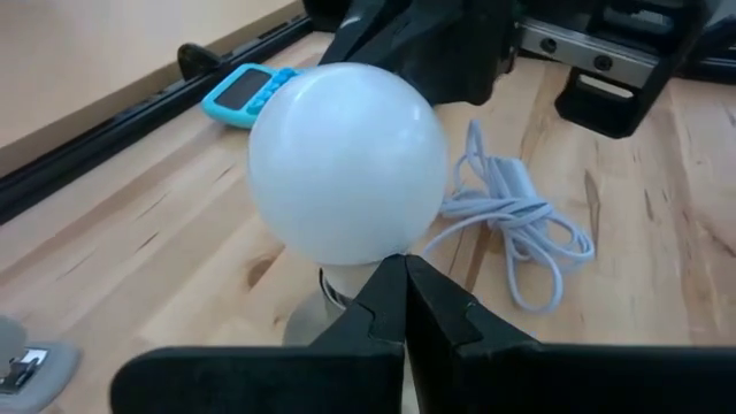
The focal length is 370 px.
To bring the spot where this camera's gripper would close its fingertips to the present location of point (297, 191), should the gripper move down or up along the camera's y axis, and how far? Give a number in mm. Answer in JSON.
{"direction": "up", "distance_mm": 24}

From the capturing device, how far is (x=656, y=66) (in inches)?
5.37

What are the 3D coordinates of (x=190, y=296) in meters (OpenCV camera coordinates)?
(-0.117, 0.055, 0.239)

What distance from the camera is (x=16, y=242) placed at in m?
0.28

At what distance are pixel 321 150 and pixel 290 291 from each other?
158mm

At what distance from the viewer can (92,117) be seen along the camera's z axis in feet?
1.36

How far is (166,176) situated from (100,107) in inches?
6.98

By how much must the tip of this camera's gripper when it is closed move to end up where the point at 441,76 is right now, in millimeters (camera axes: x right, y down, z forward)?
(20, -77, 50)

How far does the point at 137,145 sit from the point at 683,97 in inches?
22.85

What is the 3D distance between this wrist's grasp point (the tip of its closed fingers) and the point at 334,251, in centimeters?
2.2

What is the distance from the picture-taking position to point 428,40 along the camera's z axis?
14.4 centimetres

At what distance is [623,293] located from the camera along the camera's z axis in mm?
226

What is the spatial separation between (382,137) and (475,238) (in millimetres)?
182

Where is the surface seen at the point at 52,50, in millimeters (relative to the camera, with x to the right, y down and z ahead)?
(-482, -243, 558)

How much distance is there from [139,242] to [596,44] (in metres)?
0.31

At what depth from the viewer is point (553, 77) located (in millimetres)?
449

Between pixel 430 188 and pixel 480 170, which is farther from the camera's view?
pixel 480 170

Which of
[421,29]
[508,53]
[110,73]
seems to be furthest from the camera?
[110,73]

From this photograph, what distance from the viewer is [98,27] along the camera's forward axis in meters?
0.63

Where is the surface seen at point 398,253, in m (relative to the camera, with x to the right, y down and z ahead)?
(0.008, 0.012, 0.105)

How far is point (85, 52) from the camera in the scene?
544 millimetres

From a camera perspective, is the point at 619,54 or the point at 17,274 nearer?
the point at 619,54

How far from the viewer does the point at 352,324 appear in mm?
65

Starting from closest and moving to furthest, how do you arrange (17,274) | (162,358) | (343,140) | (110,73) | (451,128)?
(162,358) < (343,140) < (17,274) < (451,128) < (110,73)

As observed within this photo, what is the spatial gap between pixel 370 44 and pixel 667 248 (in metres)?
0.24

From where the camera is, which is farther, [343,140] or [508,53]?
[508,53]

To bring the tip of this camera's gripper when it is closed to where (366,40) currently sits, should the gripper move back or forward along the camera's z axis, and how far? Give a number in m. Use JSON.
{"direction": "forward", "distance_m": 0.036}
